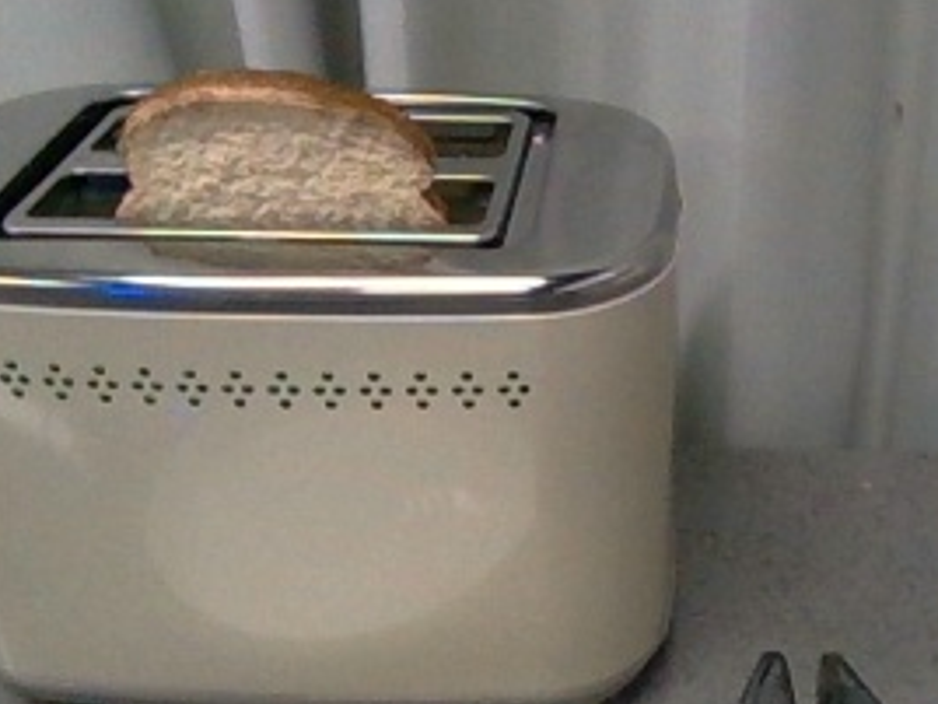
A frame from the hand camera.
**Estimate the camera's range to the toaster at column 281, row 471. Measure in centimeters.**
42.0 centimeters.

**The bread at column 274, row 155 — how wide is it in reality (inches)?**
1.8 inches.

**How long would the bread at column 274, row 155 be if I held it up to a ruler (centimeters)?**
9.3 centimeters.

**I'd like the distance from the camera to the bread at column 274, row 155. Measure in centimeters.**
40.8 centimeters.

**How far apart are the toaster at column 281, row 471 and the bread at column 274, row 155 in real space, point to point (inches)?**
3.7 inches.

